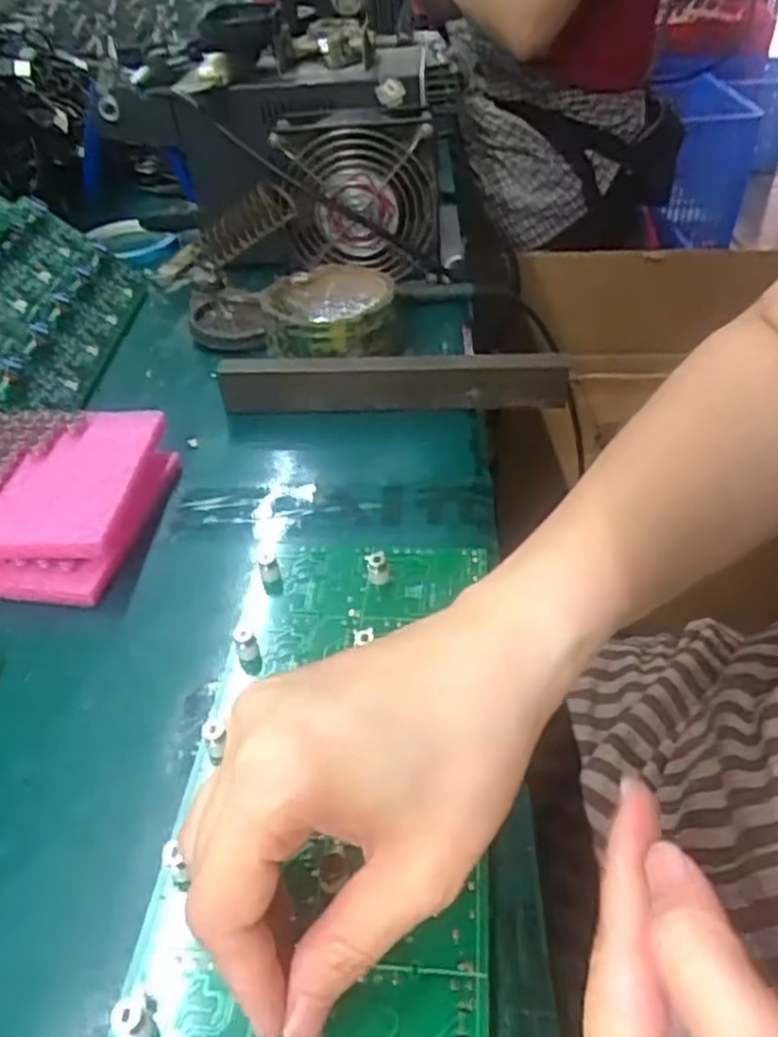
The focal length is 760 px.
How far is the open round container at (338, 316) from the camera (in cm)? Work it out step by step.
Edge pixels: (262, 311), (397, 311)
Physical size ≈ 9.1 cm
Size in pixels = 397 − 262 = 135 px
Depth = focal length × physical size ÷ size in pixels = 760 × 9.1 ÷ 135 = 51.2 cm
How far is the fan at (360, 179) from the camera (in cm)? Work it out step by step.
Edge pixels: (269, 142), (435, 142)
Physical size ≈ 12.5 cm
Size in pixels = 435 − 269 = 166 px
Depth = focal length × physical size ÷ size in pixels = 760 × 12.5 ÷ 166 = 57.2 cm
